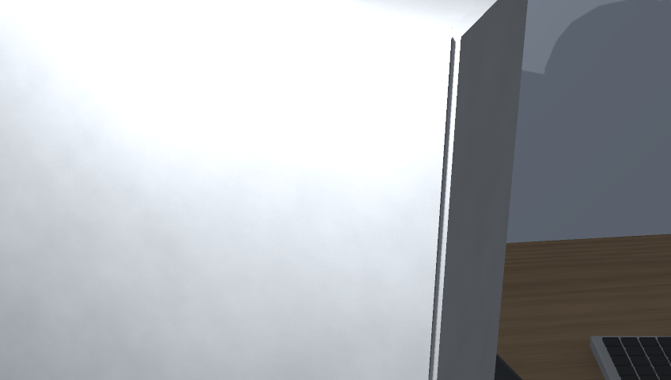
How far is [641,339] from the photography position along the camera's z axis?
1.410 metres

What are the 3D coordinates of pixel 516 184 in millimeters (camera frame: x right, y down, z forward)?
(239, -7, 1841)

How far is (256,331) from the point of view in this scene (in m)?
0.877

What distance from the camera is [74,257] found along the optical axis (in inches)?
35.67

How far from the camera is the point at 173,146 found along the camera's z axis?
84.9 cm

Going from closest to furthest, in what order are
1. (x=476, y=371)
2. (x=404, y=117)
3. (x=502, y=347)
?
1. (x=404, y=117)
2. (x=476, y=371)
3. (x=502, y=347)

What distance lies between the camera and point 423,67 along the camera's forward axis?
773 mm

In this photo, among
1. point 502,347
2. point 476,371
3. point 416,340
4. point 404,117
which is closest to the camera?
point 404,117

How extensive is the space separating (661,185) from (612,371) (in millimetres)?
586

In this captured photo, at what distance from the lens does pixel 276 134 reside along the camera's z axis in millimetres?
820

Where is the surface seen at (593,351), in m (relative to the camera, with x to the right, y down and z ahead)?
(0.261, 0.162, 1.408)

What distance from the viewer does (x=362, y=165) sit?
2.652 ft

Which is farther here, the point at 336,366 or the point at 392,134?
the point at 336,366

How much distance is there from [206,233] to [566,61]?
1.012m

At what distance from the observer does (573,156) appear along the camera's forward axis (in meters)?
1.841

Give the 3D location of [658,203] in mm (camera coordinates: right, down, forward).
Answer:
(439, 19, 1895)

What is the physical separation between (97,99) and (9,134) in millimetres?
73

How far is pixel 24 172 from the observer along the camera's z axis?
2.936 feet

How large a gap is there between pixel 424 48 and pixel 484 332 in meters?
0.273

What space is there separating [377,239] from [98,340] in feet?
0.720

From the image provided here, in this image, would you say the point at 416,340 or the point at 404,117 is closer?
the point at 404,117

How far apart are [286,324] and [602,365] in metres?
0.592
